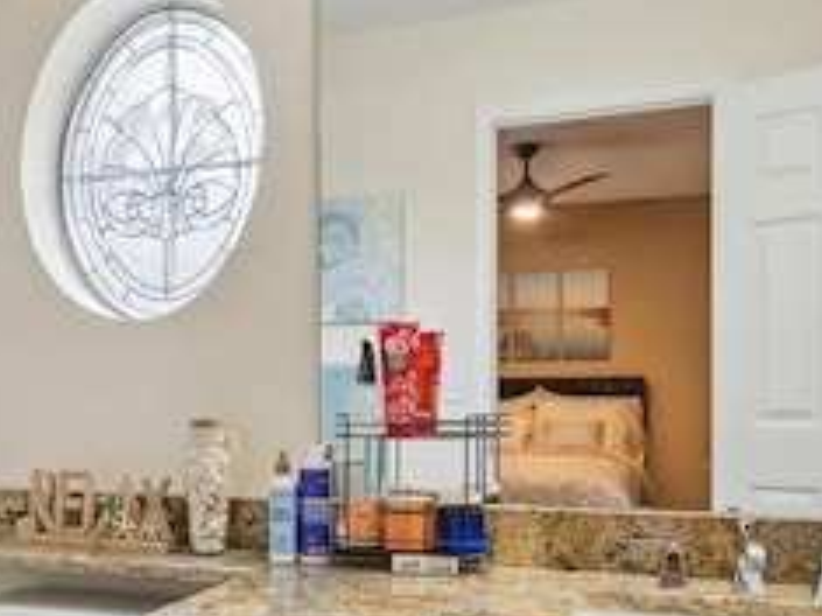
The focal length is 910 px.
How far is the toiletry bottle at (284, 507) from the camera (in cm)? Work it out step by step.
Edges: (282, 451), (282, 564)
Real size ≈ 20.9 cm
Size in pixels = 564 - 451 = 113 px
Distance = focal length × real size / size in pixels = 910 × 20.9 / 113 = 168.3 cm
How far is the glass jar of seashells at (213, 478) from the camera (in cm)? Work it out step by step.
Edges: (209, 417), (209, 555)
Real size ≈ 27.5 cm
Size in pixels = 555 - 417 = 138 px
Distance = focal length × real size / size in pixels = 910 × 27.5 / 138 = 181.3 cm
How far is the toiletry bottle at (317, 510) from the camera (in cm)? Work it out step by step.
Edges: (314, 445), (314, 562)
Real size ≈ 21.5 cm
Size in pixels = 562 - 445 = 117 px
Distance = focal length × real size / size in pixels = 910 × 21.5 / 117 = 167.2 cm
